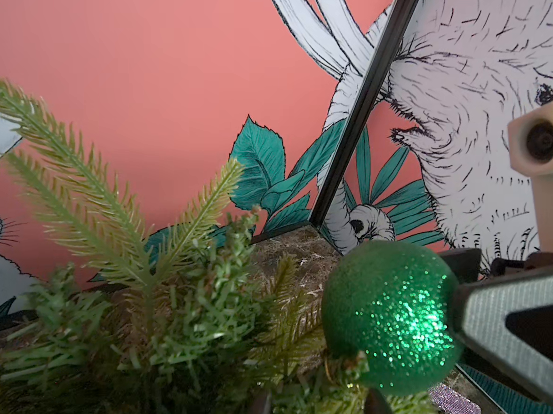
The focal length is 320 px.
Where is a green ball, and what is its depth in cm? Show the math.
Location: (389, 317)
Endpoints: (321, 311), (447, 323)
Span in pixels = sqrt((447 - 321)**2 + (323 - 311)**2) = 127 px
Actual span ~ 4.4 cm
Distance = focal length * actual span / span in pixels = 320 * 4.4 / 127 = 11.1 cm
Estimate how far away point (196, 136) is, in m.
0.501
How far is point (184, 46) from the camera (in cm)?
41.8
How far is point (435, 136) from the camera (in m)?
0.657
